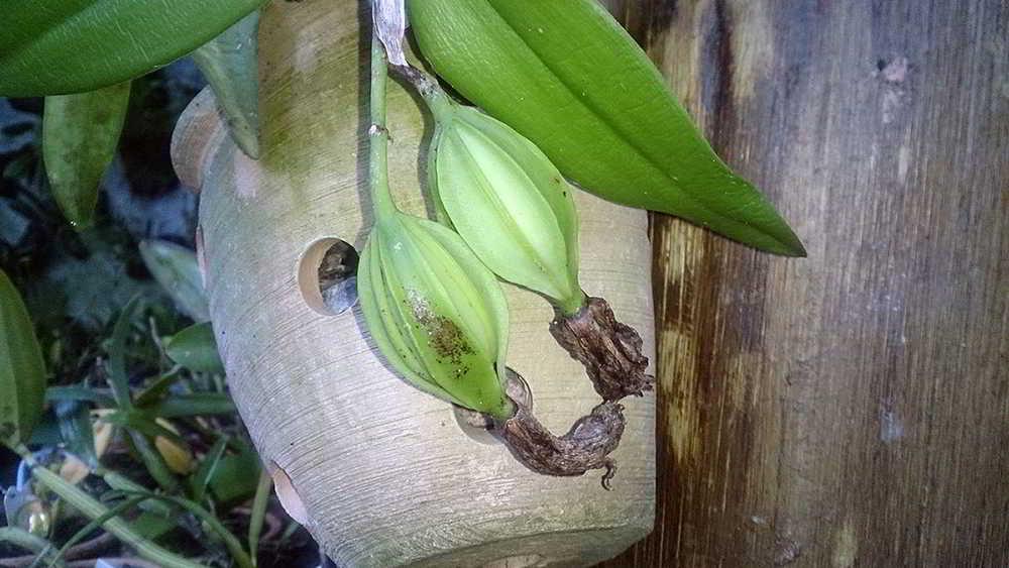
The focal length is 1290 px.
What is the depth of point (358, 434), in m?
0.30
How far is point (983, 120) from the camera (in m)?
0.30
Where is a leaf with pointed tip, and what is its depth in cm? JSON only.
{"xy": [235, 80], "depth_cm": 29.5}
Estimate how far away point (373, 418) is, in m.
0.30
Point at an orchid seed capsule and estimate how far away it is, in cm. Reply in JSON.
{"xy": [508, 203], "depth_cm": 26.9}
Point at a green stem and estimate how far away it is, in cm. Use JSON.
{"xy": [378, 134], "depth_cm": 26.6}
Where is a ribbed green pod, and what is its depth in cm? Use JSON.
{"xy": [436, 312], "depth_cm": 26.1}
